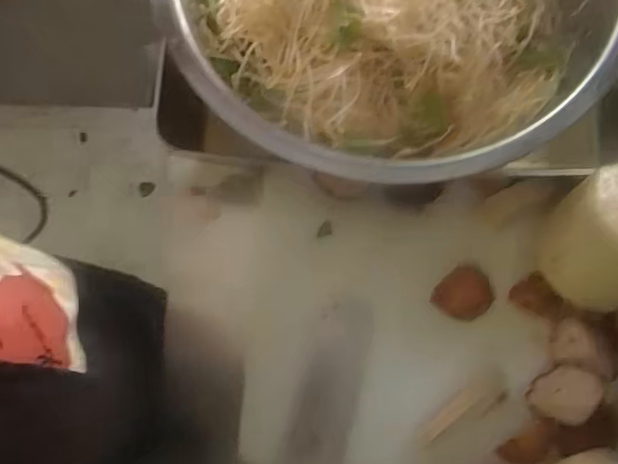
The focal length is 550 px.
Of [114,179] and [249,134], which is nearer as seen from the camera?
[249,134]

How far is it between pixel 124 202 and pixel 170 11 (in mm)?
946

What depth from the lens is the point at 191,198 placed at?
19.79 inches

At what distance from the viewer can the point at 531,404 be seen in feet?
1.369

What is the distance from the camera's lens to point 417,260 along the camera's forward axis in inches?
18.09

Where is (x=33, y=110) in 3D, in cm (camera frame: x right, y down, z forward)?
(-55.7, -24.8, 116.3)

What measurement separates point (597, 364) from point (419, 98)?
0.249 metres

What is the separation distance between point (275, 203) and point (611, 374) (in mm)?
304

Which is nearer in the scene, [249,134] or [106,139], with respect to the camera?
[249,134]

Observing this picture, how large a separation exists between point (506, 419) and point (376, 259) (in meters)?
0.164

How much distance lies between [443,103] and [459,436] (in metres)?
0.263

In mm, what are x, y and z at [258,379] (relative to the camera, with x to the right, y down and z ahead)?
(-42, 126, 471)

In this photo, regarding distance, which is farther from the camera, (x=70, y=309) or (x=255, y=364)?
(x=255, y=364)

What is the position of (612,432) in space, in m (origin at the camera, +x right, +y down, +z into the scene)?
(0.239, 0.158, 0.414)

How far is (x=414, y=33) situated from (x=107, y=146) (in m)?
0.985

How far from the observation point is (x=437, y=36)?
40.7 cm

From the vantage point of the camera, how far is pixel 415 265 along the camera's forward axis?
0.459m

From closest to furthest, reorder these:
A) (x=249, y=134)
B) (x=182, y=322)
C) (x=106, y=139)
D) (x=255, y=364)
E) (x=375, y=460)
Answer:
(x=249, y=134) < (x=375, y=460) < (x=255, y=364) < (x=182, y=322) < (x=106, y=139)

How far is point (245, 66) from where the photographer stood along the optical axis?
1.438ft

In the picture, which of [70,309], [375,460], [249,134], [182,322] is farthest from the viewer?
[182,322]

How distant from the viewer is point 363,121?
1.422 ft

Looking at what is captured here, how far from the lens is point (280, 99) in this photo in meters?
0.430

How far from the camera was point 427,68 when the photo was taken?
417mm
